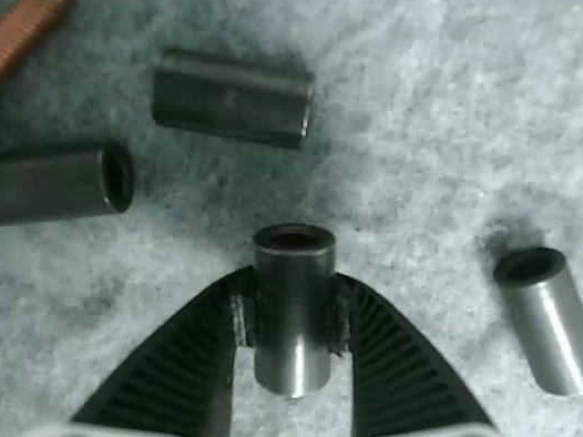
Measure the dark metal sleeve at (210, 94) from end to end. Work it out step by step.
Physical span ≈ 3.4 cm
Edges: (154, 84), (310, 112)
Span in pixels = √((310 - 154)² + (112 - 84)²) = 158 px
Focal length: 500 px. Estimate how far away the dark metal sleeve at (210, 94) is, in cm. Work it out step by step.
Distance = focal length × physical span / span in pixels = 500 × 3.4 / 158 = 10.8 cm
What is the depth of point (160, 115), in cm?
11.0
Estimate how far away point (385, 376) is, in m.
0.09
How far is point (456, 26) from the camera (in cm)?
11.7
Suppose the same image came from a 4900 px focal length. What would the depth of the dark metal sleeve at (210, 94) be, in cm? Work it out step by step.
Distance = focal length × physical span / span in pixels = 4900 × 3.4 / 158 = 105.4 cm
